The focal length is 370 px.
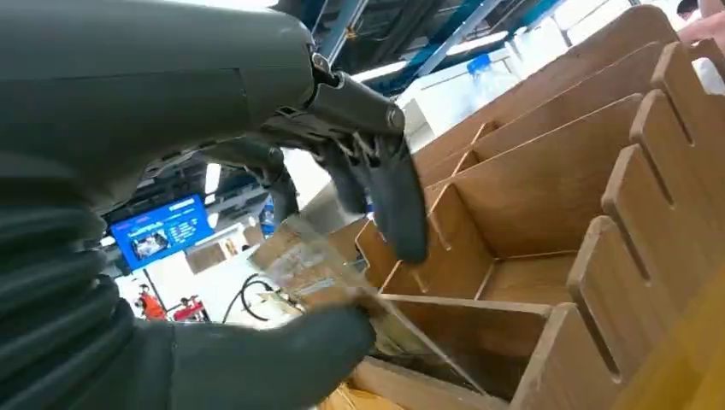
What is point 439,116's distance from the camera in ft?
1.72

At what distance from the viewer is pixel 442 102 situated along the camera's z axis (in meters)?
0.53

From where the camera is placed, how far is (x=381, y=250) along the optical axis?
11.89 inches

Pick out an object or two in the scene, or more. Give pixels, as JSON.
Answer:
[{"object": "rack", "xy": [546, 179]}]

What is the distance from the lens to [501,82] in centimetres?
48.4

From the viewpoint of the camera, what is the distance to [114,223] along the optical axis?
5.47 metres
